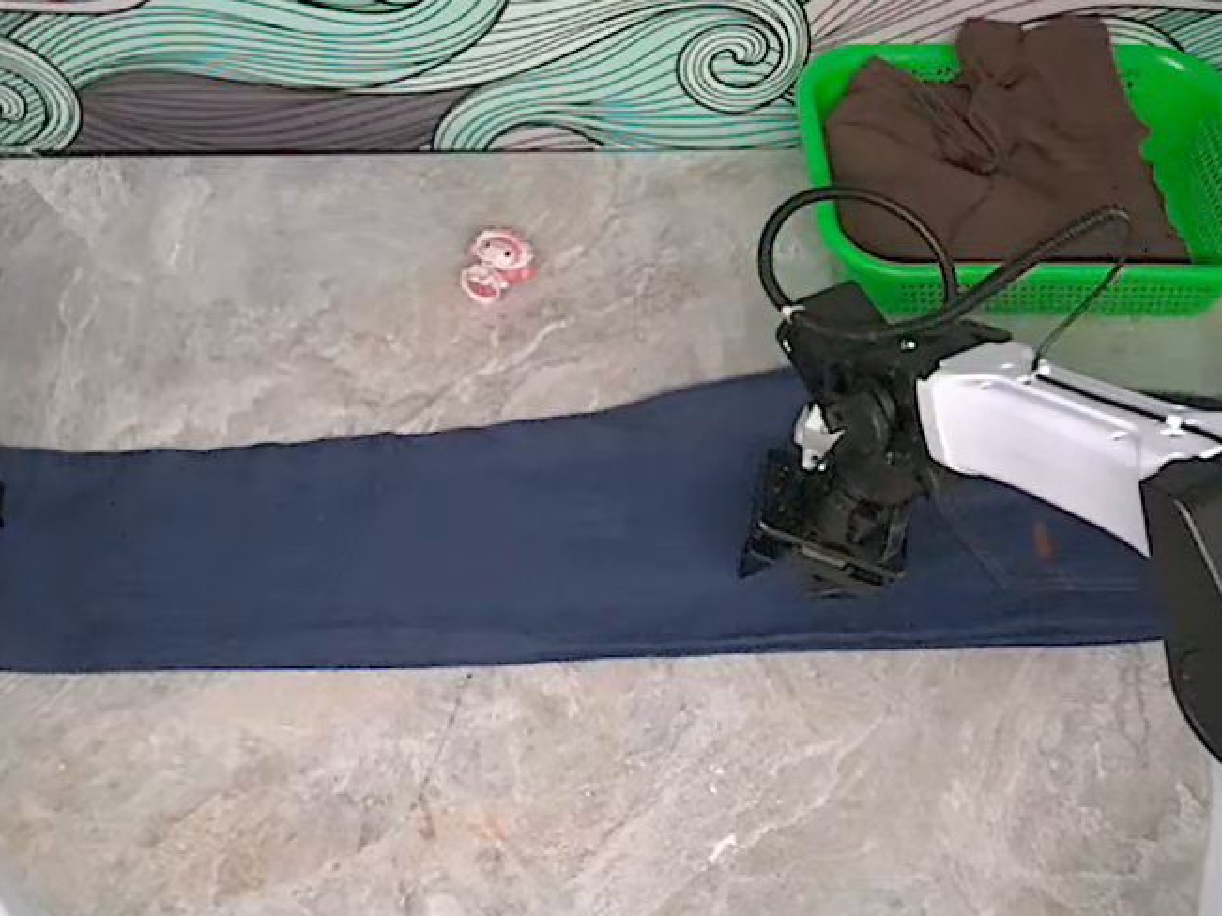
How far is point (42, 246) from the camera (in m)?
1.193
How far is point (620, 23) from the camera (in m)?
1.195
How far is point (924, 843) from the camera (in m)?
0.856
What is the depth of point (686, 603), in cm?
96.2
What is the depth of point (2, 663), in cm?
93.4
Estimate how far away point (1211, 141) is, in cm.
117.8
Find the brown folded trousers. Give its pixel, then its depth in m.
(1012, 154), 1.157 m
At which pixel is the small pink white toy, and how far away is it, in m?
(498, 258), 1.134 m
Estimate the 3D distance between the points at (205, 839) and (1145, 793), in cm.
60.1
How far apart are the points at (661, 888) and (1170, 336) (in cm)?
62.3
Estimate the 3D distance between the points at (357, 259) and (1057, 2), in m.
0.645
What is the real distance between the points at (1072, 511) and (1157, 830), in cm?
35.7
